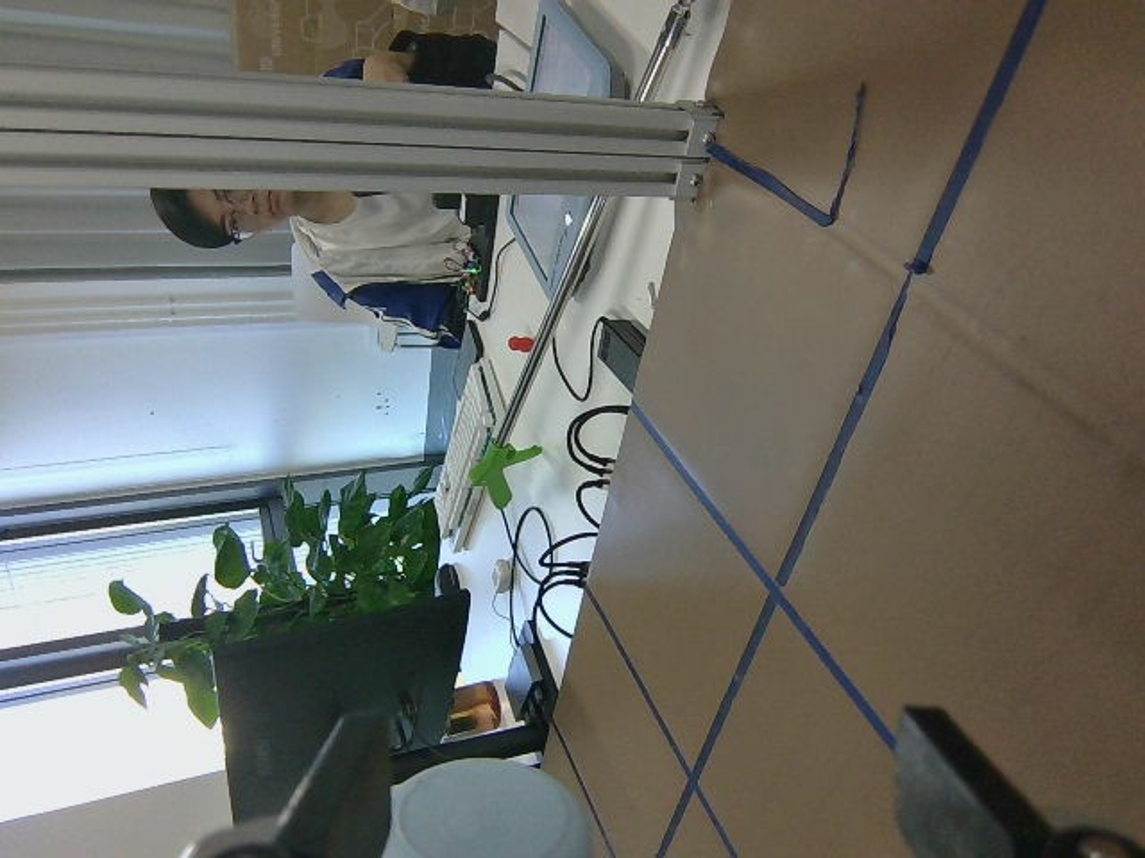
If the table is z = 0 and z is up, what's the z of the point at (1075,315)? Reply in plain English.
Its height is 0 mm.
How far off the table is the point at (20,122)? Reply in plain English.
Its height is 429 mm.
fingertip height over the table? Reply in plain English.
I'd estimate 291 mm.
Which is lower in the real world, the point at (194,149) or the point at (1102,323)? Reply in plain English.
The point at (1102,323) is lower.
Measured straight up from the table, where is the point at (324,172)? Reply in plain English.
Its height is 277 mm.
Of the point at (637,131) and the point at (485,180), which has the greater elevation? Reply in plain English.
It's the point at (485,180).
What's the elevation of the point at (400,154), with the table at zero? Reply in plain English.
Its height is 232 mm.
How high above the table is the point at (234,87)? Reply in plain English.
It's 324 mm up.
